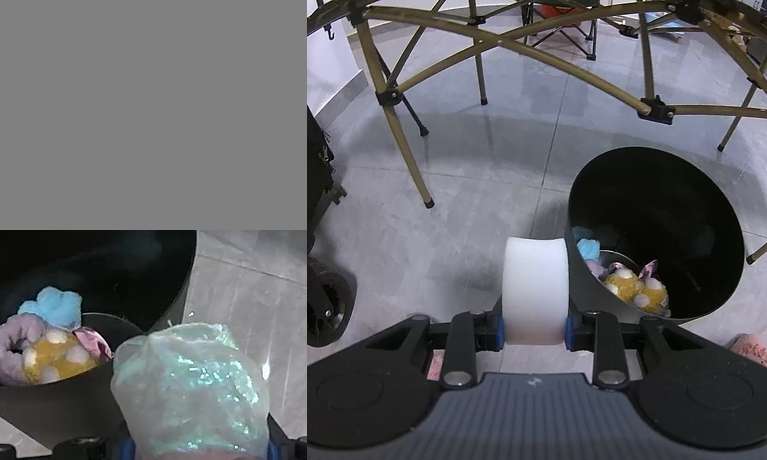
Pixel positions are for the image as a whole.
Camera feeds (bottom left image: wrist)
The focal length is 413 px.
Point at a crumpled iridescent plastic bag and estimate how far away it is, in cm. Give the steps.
Location: (193, 396)
Edge pixels: (130, 433), (269, 404)
Size in the image = √((269 − 130)² + (433 − 404)²) = 142 px
Actual size ≈ 4.2 cm
Distance = focal length × actual size ÷ size in the image = 413 × 4.2 ÷ 142 = 12.2 cm
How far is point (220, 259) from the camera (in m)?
0.601
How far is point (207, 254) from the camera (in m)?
0.603
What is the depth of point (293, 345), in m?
0.546
